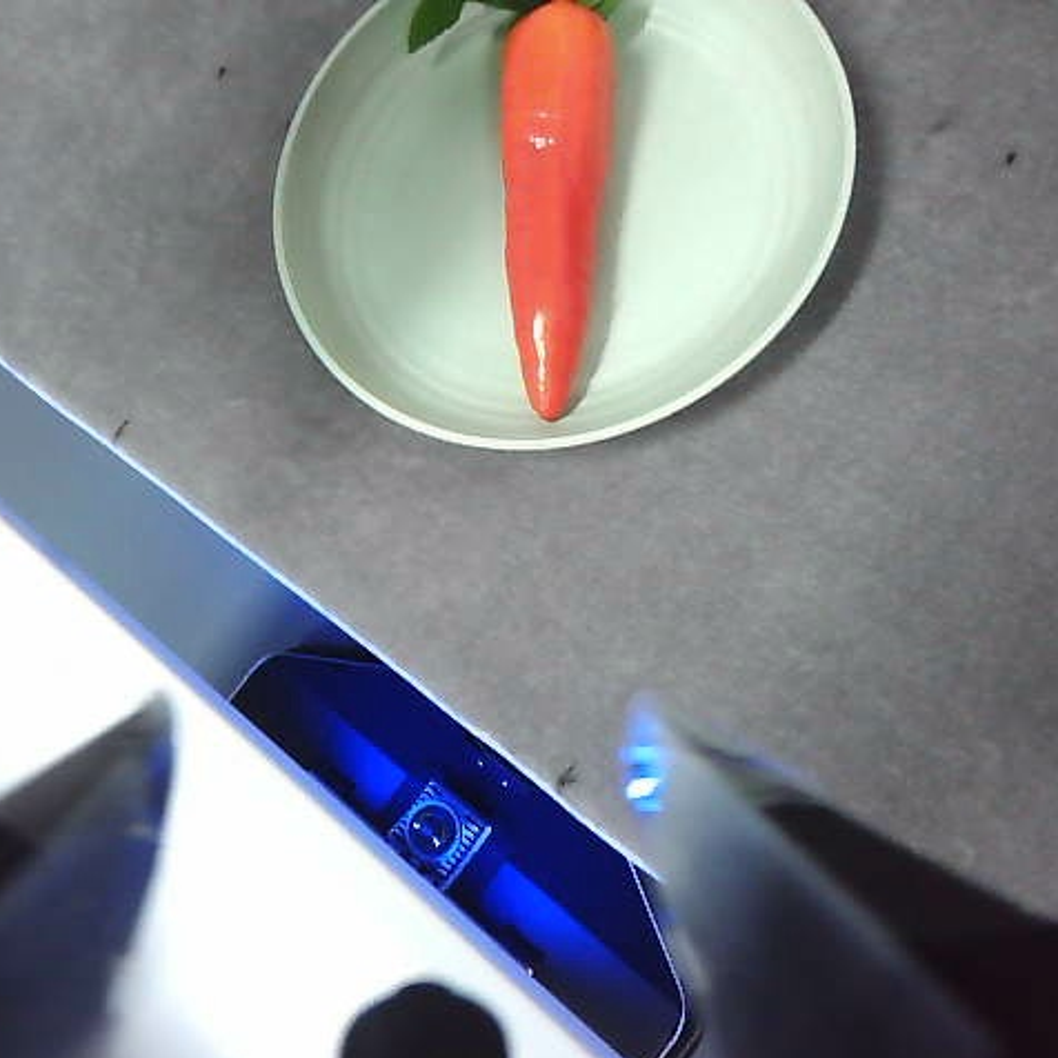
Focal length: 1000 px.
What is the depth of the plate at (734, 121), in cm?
34.0
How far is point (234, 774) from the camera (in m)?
0.357
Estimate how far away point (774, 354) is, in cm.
33.4
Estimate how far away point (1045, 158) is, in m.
0.322
